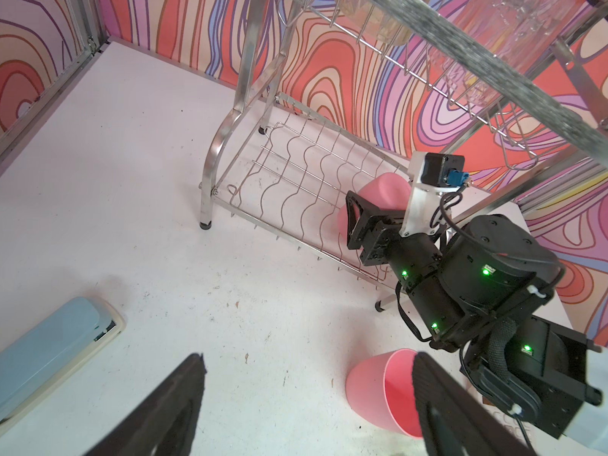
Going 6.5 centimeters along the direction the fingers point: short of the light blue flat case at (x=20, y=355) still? yes
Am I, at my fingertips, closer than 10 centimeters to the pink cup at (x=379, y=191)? no
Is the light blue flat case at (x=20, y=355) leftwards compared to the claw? yes
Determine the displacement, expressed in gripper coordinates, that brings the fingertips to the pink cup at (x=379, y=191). 10.0 centimeters right, then 2.9 centimeters down, then 26.2 centimeters forward
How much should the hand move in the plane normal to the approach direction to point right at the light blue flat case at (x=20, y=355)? 23.3 centimeters left, then 9.5 centimeters down
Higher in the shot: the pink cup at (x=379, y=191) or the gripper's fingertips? the pink cup at (x=379, y=191)
